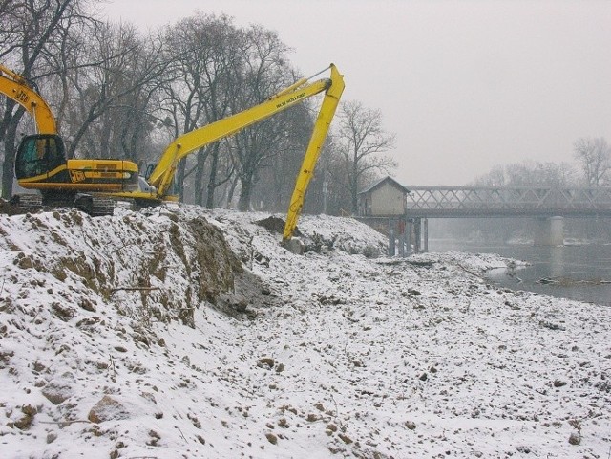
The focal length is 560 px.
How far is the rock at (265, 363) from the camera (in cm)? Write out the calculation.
Edge pixels: (257, 361), (276, 363)
Real size ≈ 33.4 cm
Apparent size = √((276 - 257)² + (363 - 361)²) = 19 px
Distance = focal length × real size / apparent size = 560 × 33.4 / 19 = 984.4 cm
